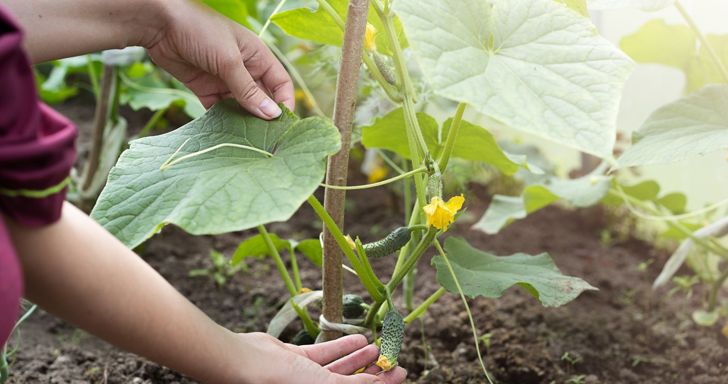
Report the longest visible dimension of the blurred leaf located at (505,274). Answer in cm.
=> I'd say 16.0 cm.
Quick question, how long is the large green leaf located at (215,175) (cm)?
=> 20.5 cm.
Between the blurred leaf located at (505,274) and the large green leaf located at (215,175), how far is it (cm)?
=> They're about 30.7 cm apart.
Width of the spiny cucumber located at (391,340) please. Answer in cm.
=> About 1.7 cm.
